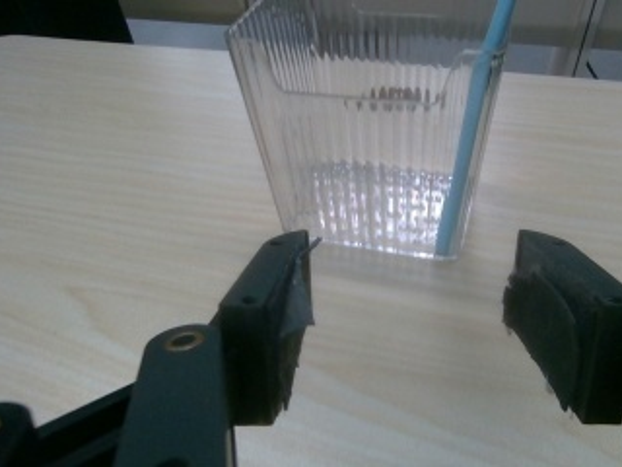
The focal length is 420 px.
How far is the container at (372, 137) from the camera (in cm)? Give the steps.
True span ≈ 10.5 cm
Edges: (253, 129), (488, 129)
Apparent span = 488 − 253 = 235 px
Distance = focal length × true span ÷ apparent span = 420 × 10.5 ÷ 235 = 18.8 cm
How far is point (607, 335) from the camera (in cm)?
6.7
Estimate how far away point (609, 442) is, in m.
0.151
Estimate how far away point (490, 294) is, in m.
0.205
